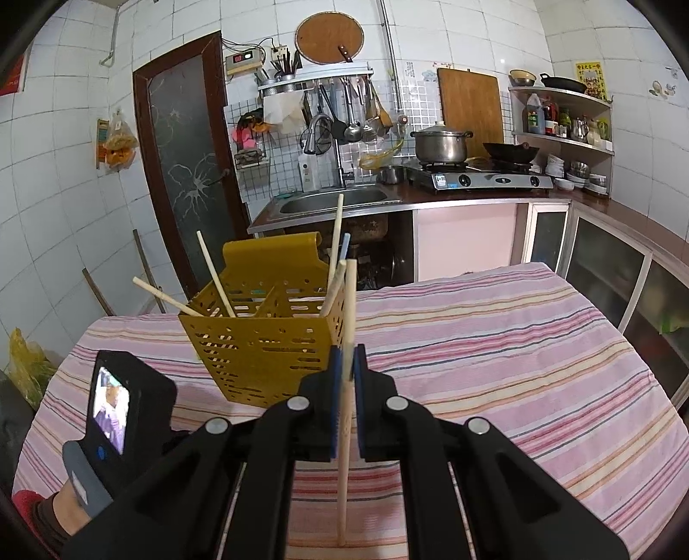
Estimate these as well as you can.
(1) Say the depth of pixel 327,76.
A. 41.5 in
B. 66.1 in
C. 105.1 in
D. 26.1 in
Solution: A.
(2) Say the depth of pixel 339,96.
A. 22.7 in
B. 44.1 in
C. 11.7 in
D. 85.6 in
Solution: B.
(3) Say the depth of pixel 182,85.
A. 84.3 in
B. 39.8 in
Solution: B.
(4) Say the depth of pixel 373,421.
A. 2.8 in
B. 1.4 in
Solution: A.
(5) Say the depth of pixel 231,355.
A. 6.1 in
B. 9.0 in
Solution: B.
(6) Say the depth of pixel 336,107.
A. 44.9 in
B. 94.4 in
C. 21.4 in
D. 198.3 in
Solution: A.
